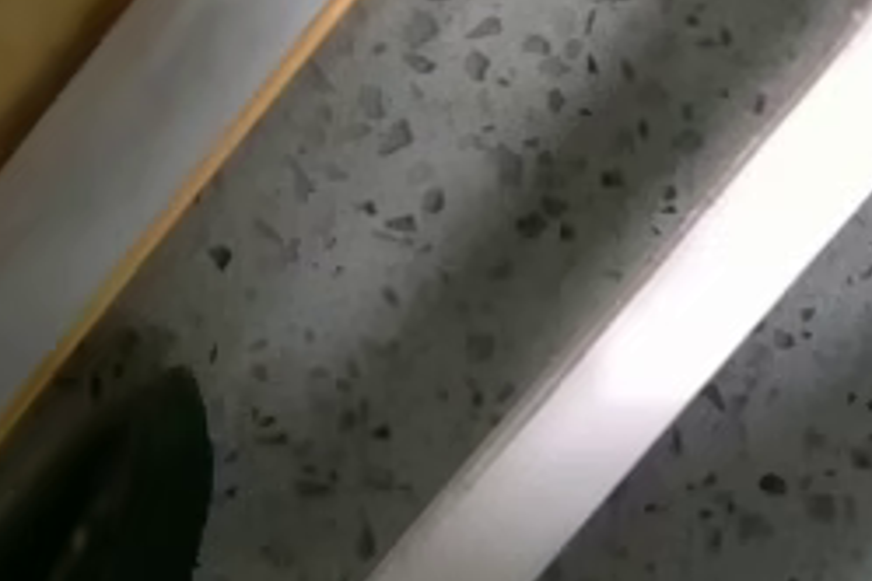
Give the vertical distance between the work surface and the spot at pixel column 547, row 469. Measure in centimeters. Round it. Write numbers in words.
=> four centimetres
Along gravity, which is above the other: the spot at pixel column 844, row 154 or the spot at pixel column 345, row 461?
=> the spot at pixel column 844, row 154
